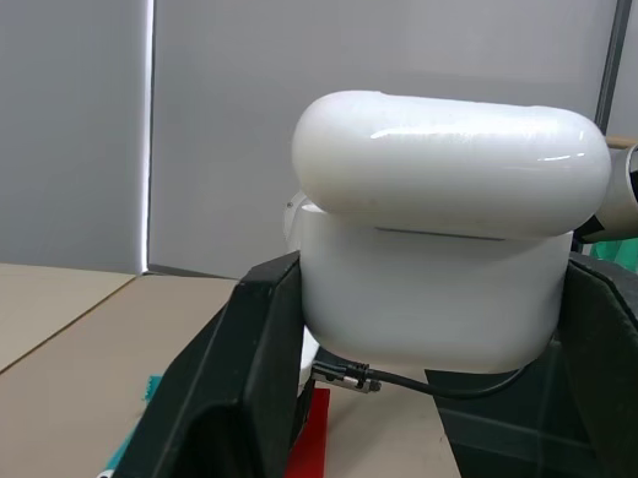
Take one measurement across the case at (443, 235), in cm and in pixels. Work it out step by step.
Real span ≈ 4.9 cm
Edge pixels: (432, 369), (456, 101)
Span in pixels = √((456 - 432)² + (369 - 101)²) = 269 px
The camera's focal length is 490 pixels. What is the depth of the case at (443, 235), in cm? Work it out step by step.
Depth = focal length · real span / span in pixels = 490 · 4.9 / 269 = 8.9 cm
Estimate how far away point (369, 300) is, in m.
0.09
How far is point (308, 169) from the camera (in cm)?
7.7
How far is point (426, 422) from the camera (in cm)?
39.4
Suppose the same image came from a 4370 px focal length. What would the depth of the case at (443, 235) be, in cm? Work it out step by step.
Depth = focal length · real span / span in pixels = 4370 · 4.9 / 269 = 79.6 cm
